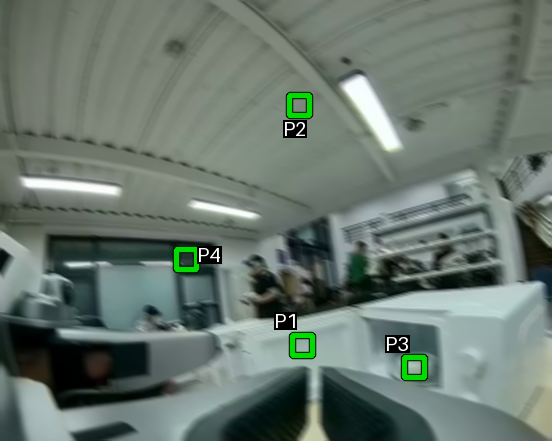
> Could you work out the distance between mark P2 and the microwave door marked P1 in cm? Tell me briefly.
Somewhere around 220 cm.
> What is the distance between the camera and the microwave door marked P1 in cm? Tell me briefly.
Roughly 48 cm.
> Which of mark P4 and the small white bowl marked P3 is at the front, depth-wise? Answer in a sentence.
The small white bowl marked P3 is closer to the camera.
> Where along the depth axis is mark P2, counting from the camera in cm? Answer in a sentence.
I'd say 203 cm.
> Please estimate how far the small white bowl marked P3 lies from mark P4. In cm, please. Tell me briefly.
Roughly 478 cm.
